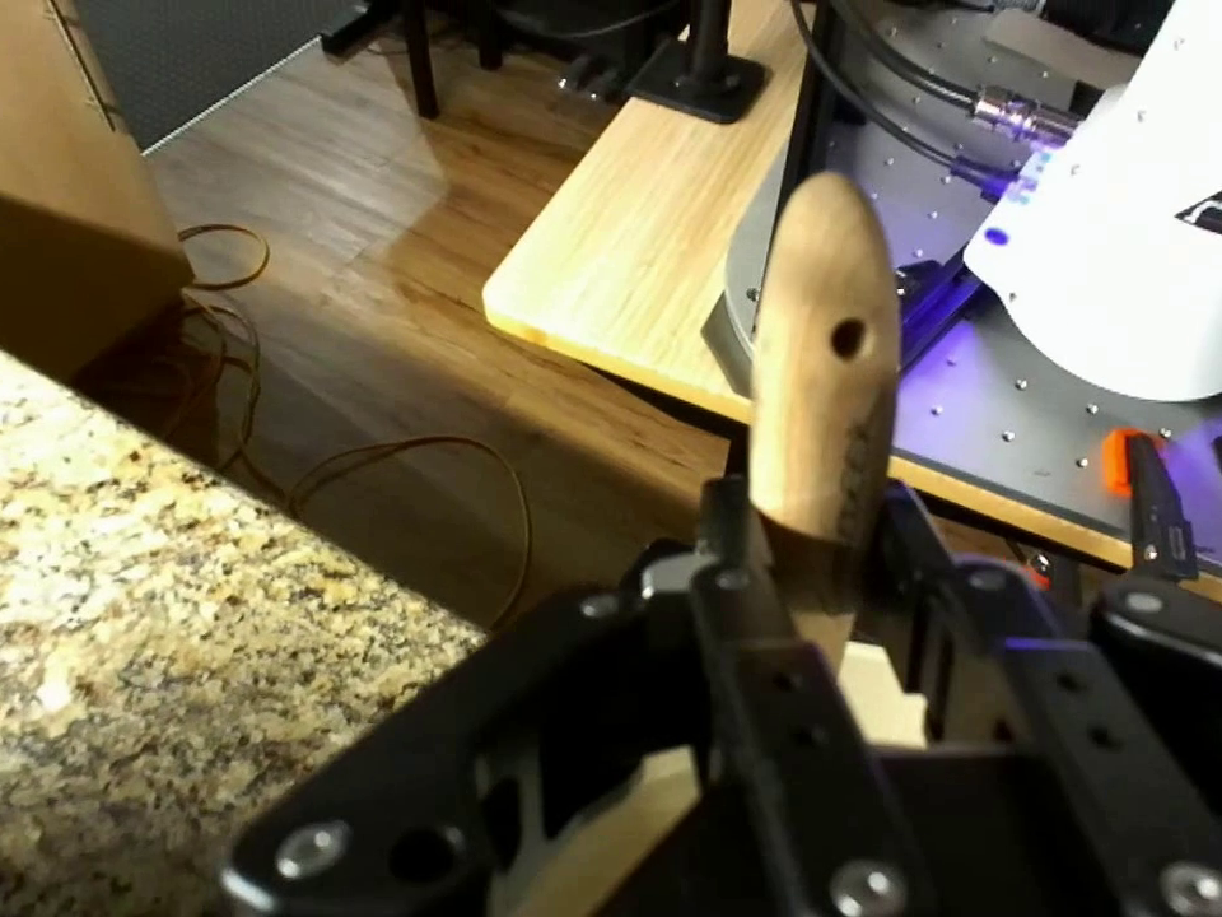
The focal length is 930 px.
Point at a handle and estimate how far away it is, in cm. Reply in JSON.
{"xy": [828, 303], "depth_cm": 13.7}
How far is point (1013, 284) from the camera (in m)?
0.52
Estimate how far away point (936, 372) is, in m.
0.53
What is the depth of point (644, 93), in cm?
67.6
